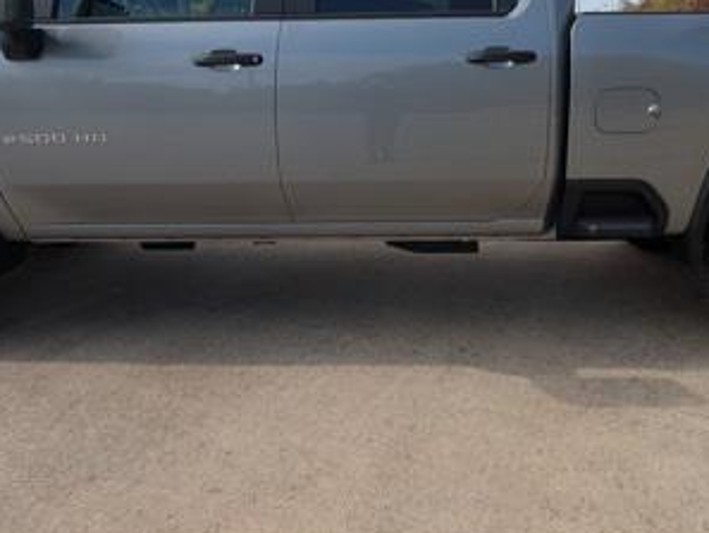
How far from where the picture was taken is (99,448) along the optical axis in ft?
10.0

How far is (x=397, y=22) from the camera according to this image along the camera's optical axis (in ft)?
11.1

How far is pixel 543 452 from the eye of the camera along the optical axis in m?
2.95

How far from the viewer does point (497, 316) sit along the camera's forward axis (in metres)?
4.23

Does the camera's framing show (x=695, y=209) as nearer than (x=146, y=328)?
Yes

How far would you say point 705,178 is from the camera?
3.45 metres

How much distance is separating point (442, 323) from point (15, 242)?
2057 millimetres

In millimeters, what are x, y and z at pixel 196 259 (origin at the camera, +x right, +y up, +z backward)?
(-975, 56, -5284)

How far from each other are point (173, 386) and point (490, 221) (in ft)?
4.94

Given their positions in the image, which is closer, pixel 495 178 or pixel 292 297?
pixel 495 178

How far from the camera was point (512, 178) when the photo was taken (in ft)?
11.5

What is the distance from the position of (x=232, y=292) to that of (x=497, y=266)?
159cm

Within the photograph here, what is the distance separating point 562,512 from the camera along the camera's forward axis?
2627 mm

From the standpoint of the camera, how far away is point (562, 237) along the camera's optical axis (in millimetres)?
3659

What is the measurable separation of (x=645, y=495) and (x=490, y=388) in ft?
2.84

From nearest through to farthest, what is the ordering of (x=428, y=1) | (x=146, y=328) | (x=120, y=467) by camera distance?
(x=120, y=467) < (x=428, y=1) < (x=146, y=328)

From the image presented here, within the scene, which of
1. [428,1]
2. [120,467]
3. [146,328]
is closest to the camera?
[120,467]

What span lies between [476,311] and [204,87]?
5.90 ft

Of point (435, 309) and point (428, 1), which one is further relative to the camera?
point (435, 309)

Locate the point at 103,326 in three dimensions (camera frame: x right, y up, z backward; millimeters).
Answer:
(-1220, -280, -4196)

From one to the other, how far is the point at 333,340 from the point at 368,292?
701 mm

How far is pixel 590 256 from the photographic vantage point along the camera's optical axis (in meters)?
5.25

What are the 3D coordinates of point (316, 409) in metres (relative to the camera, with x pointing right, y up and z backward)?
(-0.14, -0.54, -3.31)
